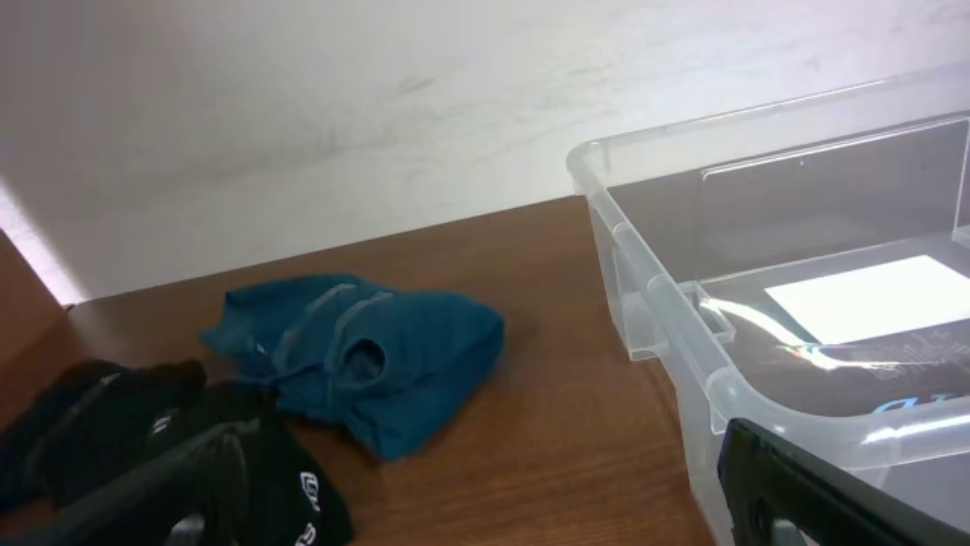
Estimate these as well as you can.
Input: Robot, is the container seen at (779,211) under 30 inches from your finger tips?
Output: yes
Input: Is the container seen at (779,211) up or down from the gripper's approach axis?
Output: down
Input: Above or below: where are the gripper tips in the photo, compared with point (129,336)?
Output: below
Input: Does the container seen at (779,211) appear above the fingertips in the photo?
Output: yes
